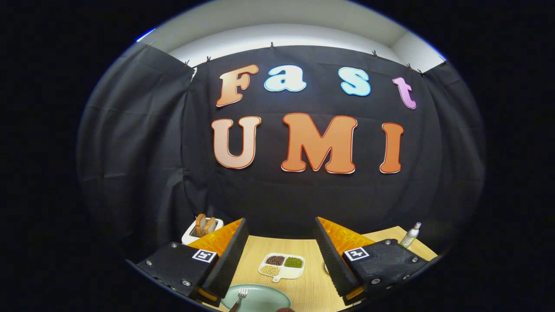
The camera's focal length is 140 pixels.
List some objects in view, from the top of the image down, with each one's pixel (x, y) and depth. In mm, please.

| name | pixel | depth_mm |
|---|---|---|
| orange letter | [240, 77] | 699 |
| blue letter | [288, 77] | 643 |
| blue letter | [356, 83] | 572 |
| orange letter | [221, 127] | 720 |
| orange letter | [304, 134] | 635 |
| orange letter | [391, 164] | 588 |
| bread | [200, 221] | 378 |
| bread | [210, 225] | 389 |

